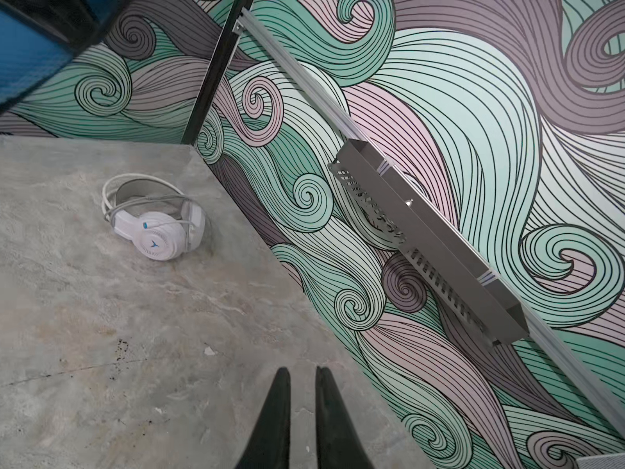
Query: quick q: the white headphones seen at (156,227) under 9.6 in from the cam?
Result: Nope
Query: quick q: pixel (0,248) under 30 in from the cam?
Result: Yep
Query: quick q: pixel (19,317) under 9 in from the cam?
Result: Nope
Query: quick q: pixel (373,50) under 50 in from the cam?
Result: Yep
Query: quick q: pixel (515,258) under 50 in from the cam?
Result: Yep
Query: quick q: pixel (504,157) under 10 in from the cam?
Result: Nope
